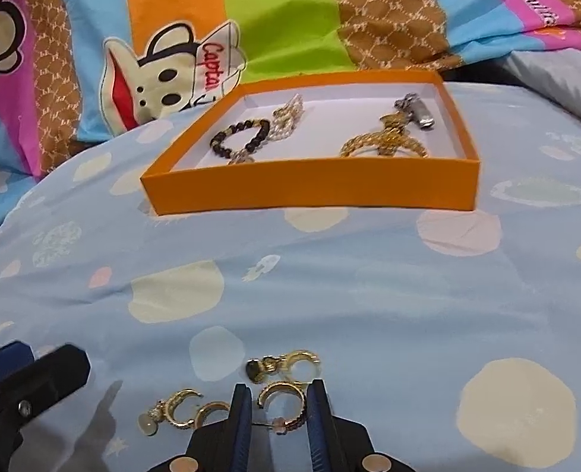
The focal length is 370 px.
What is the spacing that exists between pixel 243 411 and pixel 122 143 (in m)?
0.404

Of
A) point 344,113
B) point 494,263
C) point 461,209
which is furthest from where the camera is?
point 344,113

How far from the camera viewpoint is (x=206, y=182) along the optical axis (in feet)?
0.736

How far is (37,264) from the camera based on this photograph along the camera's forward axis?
24.5cm

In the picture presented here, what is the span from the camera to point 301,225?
0.204 m

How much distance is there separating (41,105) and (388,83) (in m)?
0.543

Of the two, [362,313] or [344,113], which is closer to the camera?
[362,313]

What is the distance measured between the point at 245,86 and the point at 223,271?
27.7cm

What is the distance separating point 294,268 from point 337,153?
12.7 cm

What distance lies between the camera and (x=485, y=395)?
11.0 centimetres

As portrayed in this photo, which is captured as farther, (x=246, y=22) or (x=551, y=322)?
(x=246, y=22)

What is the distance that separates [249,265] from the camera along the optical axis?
0.601 ft

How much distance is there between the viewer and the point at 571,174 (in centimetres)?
20.6

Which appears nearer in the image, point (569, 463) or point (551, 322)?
point (569, 463)

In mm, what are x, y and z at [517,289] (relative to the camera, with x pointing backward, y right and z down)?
(-143, 103, 20)

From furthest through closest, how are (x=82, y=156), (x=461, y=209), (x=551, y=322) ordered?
(x=82, y=156), (x=461, y=209), (x=551, y=322)

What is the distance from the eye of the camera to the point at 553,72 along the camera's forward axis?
30.7cm

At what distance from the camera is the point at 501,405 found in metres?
0.105

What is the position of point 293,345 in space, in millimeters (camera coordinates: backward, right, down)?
(-144, 1, 44)

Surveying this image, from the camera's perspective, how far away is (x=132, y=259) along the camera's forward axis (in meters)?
0.216

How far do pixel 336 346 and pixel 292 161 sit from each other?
0.351 ft

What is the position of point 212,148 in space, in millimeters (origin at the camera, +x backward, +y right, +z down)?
(-309, -66, -78)

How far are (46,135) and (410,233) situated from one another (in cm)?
57.3
